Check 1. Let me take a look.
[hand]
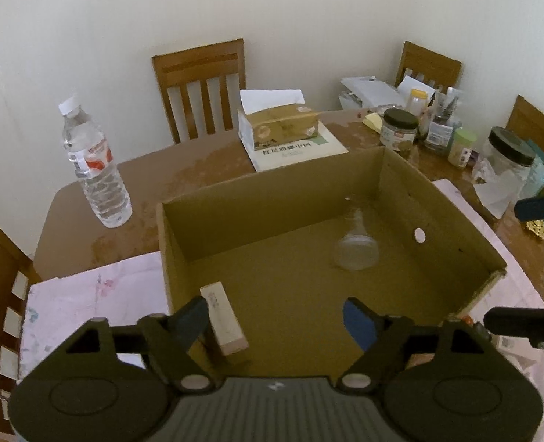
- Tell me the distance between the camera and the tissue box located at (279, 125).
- Depth: 464 millimeters.
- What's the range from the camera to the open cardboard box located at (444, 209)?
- It's roughly 260 millimeters from the lens.
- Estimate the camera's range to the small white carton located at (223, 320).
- 242 millimeters or so.
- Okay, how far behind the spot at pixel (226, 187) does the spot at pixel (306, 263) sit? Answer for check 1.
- Around 47 millimeters deeper.
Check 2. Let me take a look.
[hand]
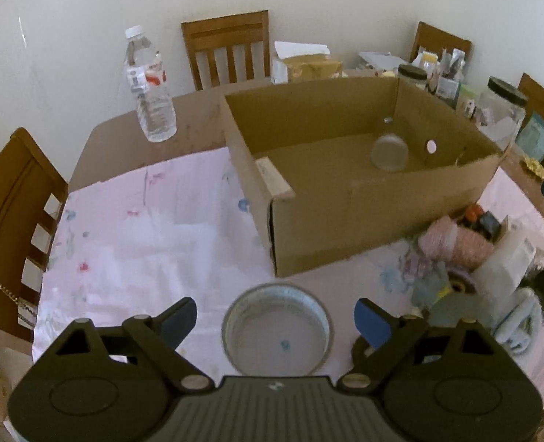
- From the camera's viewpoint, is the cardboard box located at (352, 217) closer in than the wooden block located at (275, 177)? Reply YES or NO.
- YES
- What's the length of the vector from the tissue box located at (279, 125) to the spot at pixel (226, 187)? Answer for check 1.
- Looks like 232 millimeters.
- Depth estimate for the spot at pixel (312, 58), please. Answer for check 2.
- Maybe 505 millimeters.
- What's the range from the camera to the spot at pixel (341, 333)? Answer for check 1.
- Depth: 266 millimeters.
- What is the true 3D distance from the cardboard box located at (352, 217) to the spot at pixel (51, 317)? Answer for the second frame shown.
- I get 345 millimeters.
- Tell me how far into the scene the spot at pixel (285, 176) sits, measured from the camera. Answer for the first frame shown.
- The depth is 304 millimeters.
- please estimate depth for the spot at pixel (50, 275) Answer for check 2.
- About 268 millimeters.
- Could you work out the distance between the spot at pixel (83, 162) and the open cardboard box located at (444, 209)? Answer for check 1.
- Close to 463 millimeters.
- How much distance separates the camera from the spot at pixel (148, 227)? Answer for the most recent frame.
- Close to 309 millimeters.
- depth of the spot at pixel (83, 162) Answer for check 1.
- Somewhere near 311 millimeters.
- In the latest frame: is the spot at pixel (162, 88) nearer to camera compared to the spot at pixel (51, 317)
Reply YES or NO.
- NO
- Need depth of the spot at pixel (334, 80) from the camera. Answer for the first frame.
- 1254 millimeters.
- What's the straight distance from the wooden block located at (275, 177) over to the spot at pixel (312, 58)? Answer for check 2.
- Around 371 millimeters.
